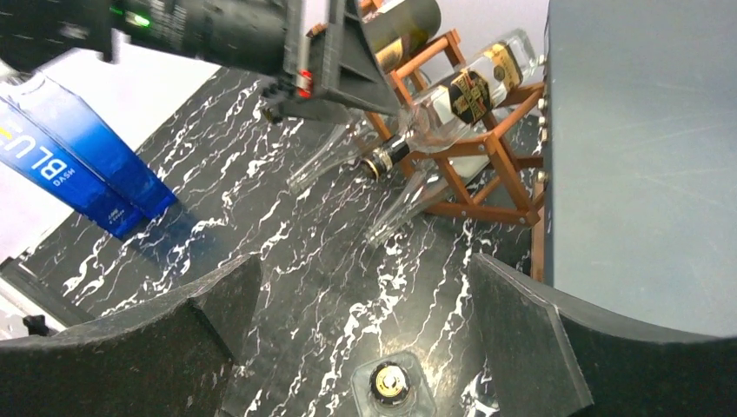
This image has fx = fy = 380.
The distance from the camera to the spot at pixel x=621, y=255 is 26 cm.
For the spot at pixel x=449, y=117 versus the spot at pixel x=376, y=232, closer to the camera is the spot at pixel x=449, y=117.
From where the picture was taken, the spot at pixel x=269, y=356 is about 54 cm away.
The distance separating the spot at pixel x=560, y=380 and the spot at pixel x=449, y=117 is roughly 39 cm.
